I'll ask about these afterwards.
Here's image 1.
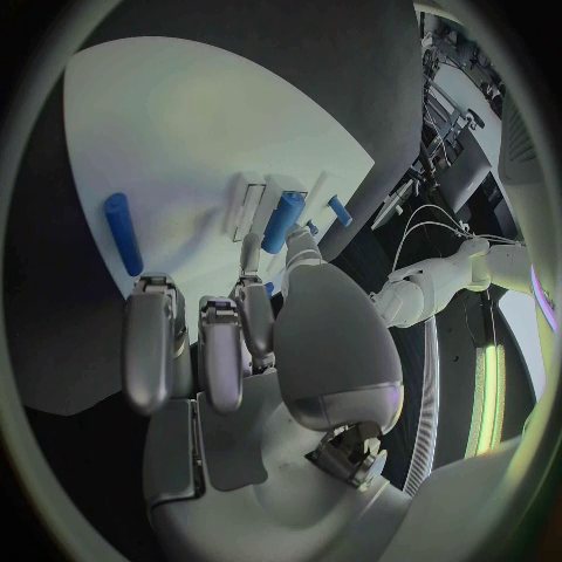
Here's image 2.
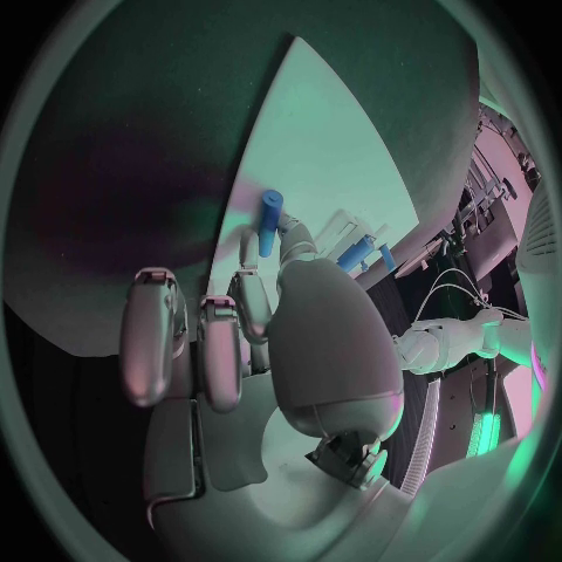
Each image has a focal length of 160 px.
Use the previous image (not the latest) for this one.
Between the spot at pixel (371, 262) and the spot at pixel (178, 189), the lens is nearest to the spot at pixel (178, 189).
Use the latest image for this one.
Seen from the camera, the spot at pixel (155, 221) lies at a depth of 8.5 cm.
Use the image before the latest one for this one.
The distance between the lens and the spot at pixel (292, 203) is 13.4 cm.
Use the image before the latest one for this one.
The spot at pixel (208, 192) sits 10.4 cm from the camera.
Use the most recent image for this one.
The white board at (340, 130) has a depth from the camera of 7.8 cm.
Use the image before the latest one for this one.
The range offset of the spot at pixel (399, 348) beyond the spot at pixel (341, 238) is 82.9 cm.
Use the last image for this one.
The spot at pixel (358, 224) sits 15.5 cm from the camera.
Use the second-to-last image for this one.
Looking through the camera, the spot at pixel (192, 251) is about 13.6 cm away.
